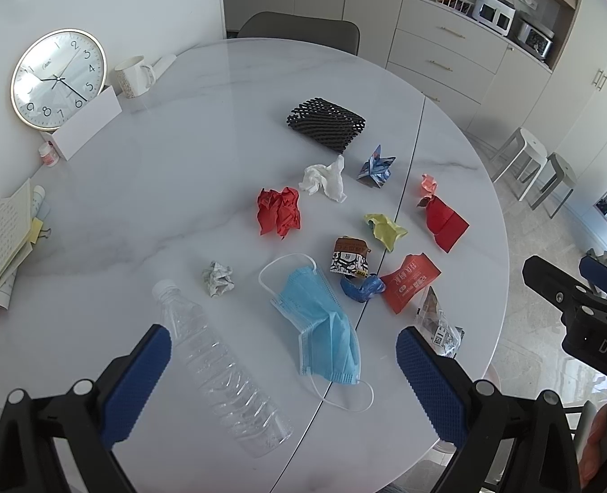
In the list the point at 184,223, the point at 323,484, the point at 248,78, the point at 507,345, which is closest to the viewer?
the point at 323,484

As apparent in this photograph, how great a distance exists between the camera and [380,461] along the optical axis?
249mm

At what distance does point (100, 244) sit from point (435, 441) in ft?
1.839

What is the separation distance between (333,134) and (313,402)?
41.3 centimetres

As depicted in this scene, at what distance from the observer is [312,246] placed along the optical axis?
37.9cm

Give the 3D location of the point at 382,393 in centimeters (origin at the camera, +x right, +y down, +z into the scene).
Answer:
(9.9, 17.6, 29.2)

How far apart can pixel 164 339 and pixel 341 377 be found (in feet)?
0.760

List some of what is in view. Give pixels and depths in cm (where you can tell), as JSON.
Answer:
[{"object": "red packet", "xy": [408, 282], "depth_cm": 33.2}, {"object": "wall clock", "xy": [59, 78]}, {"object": "chair", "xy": [299, 31], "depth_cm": 76.5}, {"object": "clear plastic bottle", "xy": [220, 371]}, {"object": "round white marble table", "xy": [207, 178], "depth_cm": 42.4}, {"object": "blue face mask", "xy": [323, 322], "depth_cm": 28.2}]

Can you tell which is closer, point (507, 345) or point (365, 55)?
point (507, 345)

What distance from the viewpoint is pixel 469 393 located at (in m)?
0.066

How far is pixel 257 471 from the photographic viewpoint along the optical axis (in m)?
0.234

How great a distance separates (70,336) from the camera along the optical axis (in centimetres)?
27.4

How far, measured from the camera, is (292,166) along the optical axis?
0.451m

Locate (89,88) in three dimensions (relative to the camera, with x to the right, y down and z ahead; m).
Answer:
(-0.496, -0.388, 0.428)

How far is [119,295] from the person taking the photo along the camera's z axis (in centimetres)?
31.5

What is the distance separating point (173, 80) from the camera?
592 millimetres

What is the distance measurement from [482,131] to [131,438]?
8.271 feet

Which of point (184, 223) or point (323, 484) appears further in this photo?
point (184, 223)
